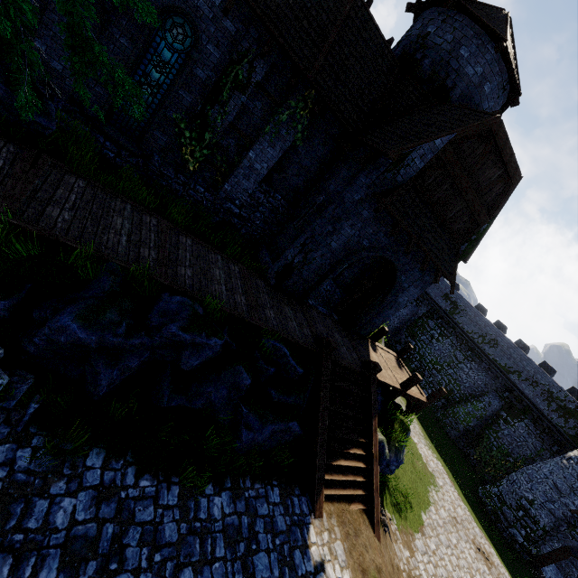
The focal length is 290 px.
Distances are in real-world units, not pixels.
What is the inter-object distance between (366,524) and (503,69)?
17156 millimetres

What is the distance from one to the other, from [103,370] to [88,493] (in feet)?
6.49

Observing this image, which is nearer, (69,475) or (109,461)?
(69,475)

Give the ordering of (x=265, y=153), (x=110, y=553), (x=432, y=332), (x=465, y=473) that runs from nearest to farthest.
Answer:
1. (x=110, y=553)
2. (x=265, y=153)
3. (x=465, y=473)
4. (x=432, y=332)

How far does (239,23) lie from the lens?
8391mm

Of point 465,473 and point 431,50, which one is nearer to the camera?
point 431,50

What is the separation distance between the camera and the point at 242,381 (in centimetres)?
689

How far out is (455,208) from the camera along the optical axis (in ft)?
35.9

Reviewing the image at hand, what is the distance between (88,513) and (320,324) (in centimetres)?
873

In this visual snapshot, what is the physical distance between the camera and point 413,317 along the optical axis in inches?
1481

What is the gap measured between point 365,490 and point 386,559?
202 cm

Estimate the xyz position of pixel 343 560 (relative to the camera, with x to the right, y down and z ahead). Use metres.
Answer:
(1.40, 6.96, 7.41)

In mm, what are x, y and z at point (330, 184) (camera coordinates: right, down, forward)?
(1653, -4106, 11375)

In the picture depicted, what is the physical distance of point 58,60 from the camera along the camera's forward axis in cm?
779

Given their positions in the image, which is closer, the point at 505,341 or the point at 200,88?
the point at 200,88

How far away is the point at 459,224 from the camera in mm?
11516

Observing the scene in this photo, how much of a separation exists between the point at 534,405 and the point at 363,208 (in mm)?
28046

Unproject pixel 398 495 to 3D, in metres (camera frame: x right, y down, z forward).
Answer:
(5.55, 10.44, 14.62)

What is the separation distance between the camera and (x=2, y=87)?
5.68 m

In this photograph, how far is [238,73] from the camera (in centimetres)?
892

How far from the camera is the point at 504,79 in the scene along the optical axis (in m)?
11.6

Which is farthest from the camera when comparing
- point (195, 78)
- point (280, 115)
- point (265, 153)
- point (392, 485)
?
point (392, 485)

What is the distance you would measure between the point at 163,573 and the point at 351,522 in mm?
5882
